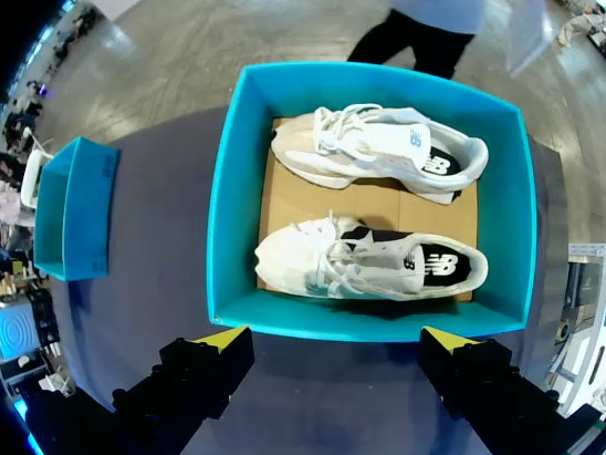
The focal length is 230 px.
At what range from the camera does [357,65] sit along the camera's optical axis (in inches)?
8.43

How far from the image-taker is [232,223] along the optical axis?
263 mm

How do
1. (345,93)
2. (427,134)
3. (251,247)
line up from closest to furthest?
(427,134)
(345,93)
(251,247)

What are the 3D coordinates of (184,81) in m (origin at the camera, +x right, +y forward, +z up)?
(-0.887, 1.265, 1.043)

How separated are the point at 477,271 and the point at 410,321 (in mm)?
97

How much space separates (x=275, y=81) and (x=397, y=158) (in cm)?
18.3

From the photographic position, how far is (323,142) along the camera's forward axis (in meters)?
0.253

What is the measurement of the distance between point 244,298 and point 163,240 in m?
0.223

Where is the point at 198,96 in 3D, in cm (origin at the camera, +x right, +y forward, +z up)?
(-70.0, 122.5, 84.1)

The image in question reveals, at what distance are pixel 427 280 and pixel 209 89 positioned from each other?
1.558m

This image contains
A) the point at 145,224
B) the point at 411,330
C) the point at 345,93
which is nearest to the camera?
the point at 411,330

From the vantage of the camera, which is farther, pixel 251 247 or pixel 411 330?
pixel 251 247

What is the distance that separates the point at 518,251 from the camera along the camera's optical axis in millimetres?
197

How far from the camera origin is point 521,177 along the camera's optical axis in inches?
7.58

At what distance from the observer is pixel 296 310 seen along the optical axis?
25.9 cm

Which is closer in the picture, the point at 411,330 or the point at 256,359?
the point at 411,330

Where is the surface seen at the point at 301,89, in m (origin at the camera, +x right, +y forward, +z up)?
(-0.008, 0.275, 0.186)

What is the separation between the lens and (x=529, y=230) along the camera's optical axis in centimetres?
17.8

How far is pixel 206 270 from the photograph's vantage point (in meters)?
0.367

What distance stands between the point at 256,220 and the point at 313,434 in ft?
1.361

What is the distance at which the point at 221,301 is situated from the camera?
23.5 centimetres

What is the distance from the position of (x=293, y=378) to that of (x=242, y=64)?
64.07 inches

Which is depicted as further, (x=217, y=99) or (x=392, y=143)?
(x=217, y=99)
